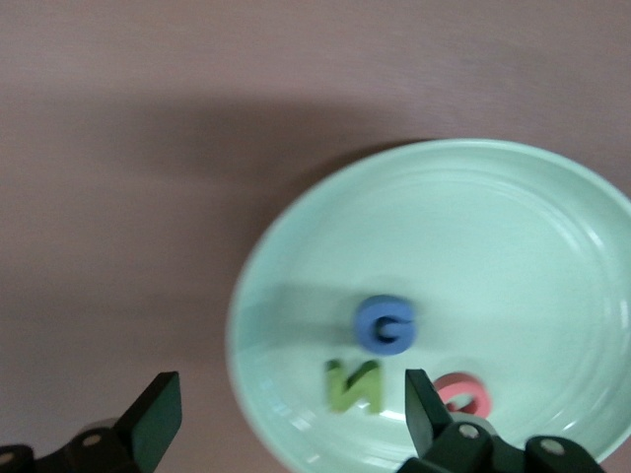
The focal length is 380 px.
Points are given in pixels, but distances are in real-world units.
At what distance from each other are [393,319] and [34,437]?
232 millimetres

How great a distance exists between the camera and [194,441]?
0.744ft

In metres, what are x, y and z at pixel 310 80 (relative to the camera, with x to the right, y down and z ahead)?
(-0.003, -0.067, 0.163)

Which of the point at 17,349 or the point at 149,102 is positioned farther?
the point at 17,349

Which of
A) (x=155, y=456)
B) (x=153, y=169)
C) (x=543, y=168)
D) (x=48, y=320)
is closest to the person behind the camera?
(x=155, y=456)

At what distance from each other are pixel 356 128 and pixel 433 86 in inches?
1.43

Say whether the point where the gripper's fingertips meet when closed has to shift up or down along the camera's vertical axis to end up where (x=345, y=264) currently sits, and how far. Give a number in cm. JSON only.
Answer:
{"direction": "up", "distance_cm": 4.7}

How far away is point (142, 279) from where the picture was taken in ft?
0.643

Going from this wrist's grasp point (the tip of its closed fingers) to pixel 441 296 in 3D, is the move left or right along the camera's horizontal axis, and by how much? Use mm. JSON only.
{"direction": "right", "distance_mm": 71}

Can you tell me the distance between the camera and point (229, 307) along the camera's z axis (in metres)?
0.198

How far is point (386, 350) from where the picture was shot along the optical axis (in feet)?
0.620

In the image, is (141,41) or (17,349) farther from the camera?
(17,349)

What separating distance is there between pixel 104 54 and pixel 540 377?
258 mm

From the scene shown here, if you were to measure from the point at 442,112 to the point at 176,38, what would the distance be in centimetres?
11.7

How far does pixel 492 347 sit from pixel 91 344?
0.215 m

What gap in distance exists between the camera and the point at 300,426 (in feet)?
0.665

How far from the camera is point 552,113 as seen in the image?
0.161 metres

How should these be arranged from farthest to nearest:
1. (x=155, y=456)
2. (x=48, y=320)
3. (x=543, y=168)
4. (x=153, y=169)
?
(x=48, y=320) > (x=153, y=169) > (x=543, y=168) > (x=155, y=456)

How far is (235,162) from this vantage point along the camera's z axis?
0.175 m

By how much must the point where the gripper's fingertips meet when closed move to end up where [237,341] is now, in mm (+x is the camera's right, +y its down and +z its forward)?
(-27, -11, 15)

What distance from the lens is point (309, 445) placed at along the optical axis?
0.204 m

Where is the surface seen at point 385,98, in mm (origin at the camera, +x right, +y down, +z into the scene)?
(29, -60, 163)

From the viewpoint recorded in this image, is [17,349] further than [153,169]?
Yes

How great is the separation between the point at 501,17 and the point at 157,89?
14.7 centimetres

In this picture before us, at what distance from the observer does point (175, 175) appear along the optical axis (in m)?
0.179

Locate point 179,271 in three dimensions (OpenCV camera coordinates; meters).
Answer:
(-0.070, 0.017, 0.193)

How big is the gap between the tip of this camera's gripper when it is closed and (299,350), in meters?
0.034
